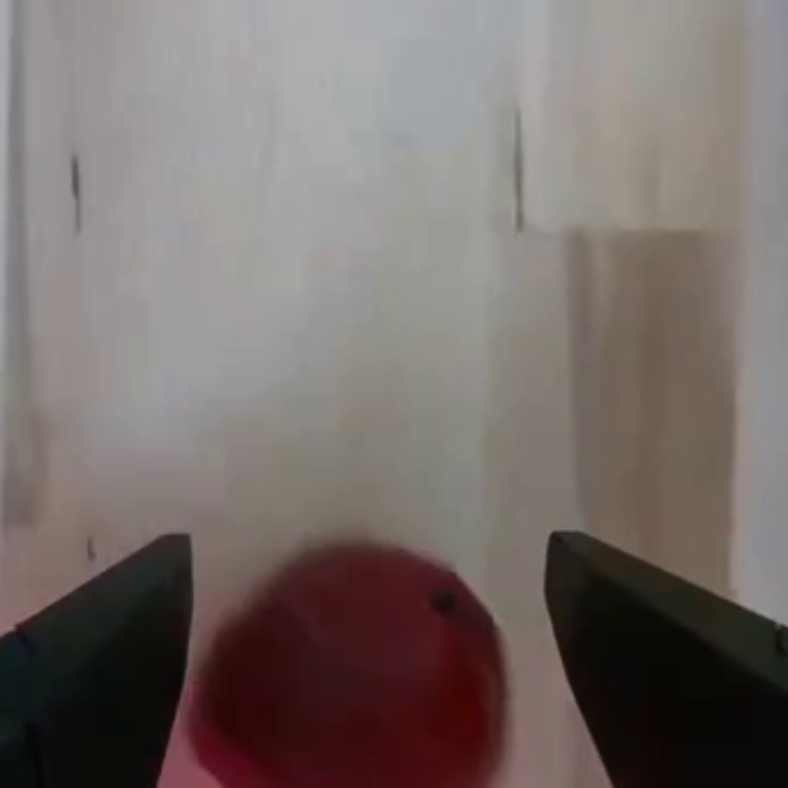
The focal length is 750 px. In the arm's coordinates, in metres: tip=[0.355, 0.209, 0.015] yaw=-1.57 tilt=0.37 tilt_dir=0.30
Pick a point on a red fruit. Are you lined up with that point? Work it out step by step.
Red fruit: at (346, 706)
Where the gripper would land: (385, 528)
Error right in the image: about -0.005 m
Error up in the image: about -0.025 m
Image right, in the arm's axes = (cos(yaw), sin(yaw)) = (cos(-1.57), sin(-1.57)) = (0.001, -1.000)
Image up, in the arm's axes = (-sin(yaw), cos(yaw)) = (1.000, 0.001)
Move = error right * image right + error up * image up = -0.005 * (0.001, -1.000) + (-0.025) * (1.000, 0.001) = (-0.025, 0.005) m
Target = tip + move = (0.355, 0.209) + (-0.025, 0.005) = (0.330, 0.214) m
Distance to move = sqrt((-0.025)^2 + 0.005^2) = 0.025 m
Lined up (within 0.02 m)? 0.025 >= 0.02, so no
